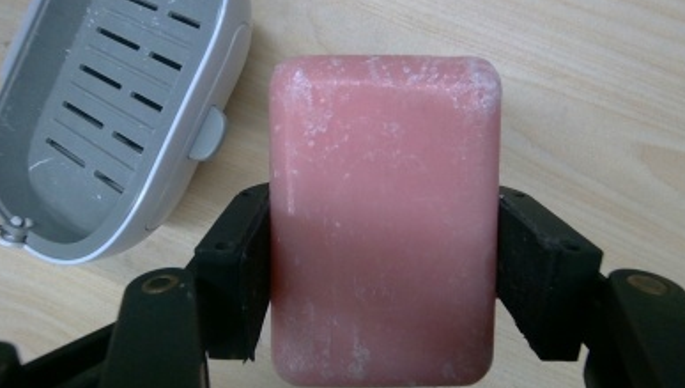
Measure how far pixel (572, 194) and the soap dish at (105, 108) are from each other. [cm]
19.7 cm

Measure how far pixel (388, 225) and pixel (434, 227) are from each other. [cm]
0.9 cm

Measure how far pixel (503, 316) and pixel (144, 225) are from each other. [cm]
15.3 cm

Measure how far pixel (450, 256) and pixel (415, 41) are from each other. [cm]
12.4 cm

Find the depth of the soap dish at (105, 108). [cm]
14.9 cm

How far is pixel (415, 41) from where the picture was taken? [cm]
17.0 cm

